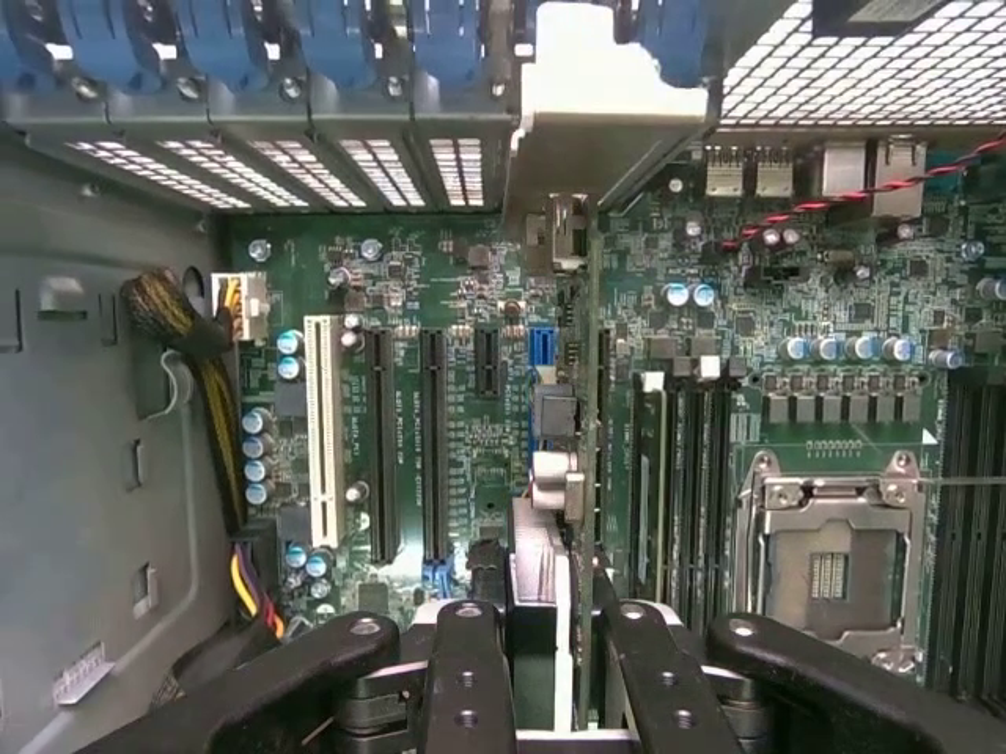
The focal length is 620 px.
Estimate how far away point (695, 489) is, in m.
0.241
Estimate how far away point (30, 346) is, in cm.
14.0
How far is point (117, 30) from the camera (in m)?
0.109
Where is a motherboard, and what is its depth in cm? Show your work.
Position in the image: (774, 369)
Endpoints: (244, 428), (947, 428)
Apparent span = 947 - 244 = 703 px
Real span ≈ 27.2 cm
Depth = focal length · real span / apparent span = 620 · 27.2 / 703 = 24.0 cm
